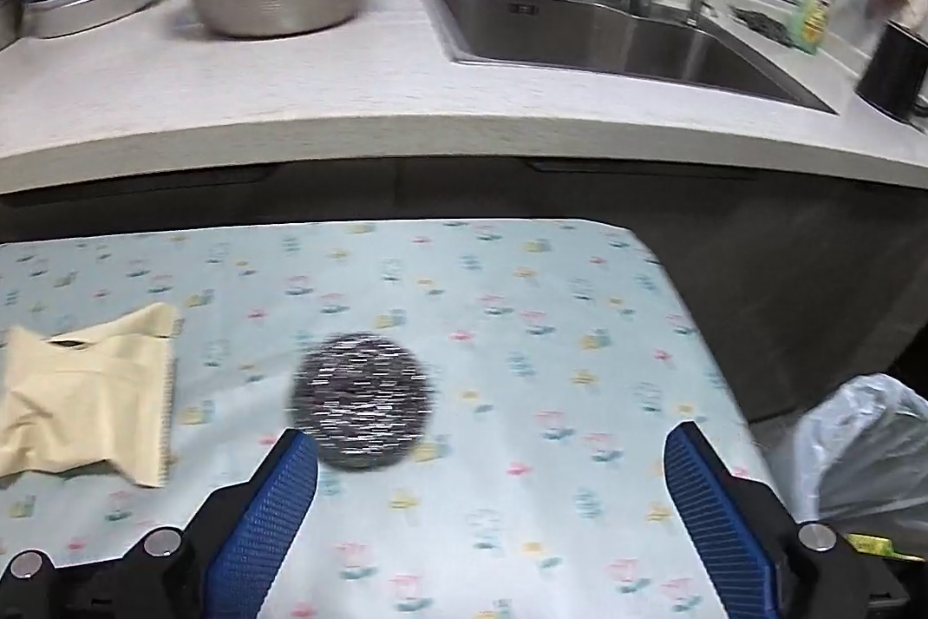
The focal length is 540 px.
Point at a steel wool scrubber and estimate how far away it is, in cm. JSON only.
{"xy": [362, 401], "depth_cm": 25.6}
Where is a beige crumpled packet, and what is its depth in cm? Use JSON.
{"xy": [82, 408], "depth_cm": 22.0}
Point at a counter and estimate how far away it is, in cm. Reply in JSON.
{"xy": [356, 87], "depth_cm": 43.6}
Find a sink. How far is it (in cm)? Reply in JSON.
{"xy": [624, 43], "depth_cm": 86.9}
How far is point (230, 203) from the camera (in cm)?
41.8
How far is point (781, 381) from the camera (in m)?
1.006
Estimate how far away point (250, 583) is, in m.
0.075
